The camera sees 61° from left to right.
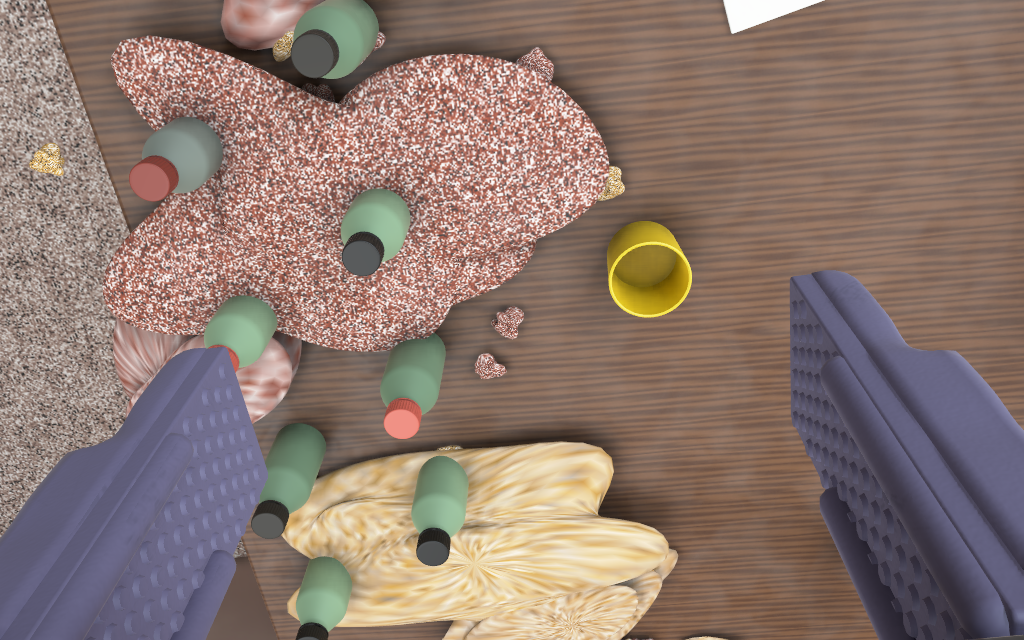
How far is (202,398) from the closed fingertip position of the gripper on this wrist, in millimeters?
51

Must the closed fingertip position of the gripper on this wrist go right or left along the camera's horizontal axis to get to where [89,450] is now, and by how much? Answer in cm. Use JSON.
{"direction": "left", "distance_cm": 6.0}

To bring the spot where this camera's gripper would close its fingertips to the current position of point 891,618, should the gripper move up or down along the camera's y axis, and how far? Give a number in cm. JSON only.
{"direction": "down", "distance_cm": 2.5}

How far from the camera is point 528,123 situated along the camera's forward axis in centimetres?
71.4

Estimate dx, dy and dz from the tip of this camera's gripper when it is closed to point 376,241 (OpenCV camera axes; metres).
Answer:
(-0.103, -0.070, 0.512)

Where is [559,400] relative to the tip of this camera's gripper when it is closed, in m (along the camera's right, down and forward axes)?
(0.047, 0.069, 0.713)

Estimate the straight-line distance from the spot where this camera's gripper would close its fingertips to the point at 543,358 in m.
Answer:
0.693

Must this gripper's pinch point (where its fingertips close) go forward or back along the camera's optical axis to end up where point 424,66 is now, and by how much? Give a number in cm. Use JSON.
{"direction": "forward", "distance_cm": 54.6}

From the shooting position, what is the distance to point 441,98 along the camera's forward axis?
0.704 metres

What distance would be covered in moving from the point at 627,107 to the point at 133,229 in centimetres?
45.4

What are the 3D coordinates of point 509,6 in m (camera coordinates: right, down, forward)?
(-0.002, -0.251, 0.701)

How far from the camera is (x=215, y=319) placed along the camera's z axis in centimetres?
74.3

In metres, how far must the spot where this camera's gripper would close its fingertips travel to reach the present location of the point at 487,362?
0.685

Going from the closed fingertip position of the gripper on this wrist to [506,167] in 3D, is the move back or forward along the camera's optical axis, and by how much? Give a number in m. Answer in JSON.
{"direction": "forward", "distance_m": 0.569}

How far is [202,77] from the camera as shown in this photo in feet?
2.271

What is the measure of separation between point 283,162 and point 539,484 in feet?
1.298

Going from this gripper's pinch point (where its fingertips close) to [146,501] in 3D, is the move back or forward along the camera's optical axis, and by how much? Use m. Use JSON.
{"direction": "back", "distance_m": 0.039}

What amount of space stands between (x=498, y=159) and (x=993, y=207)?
17.21 inches

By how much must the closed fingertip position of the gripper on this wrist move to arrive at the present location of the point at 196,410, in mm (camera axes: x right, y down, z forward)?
(-49, 3, -17)

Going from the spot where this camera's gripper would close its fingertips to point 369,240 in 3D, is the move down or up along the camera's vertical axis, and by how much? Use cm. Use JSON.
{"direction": "up", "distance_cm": 7.1}
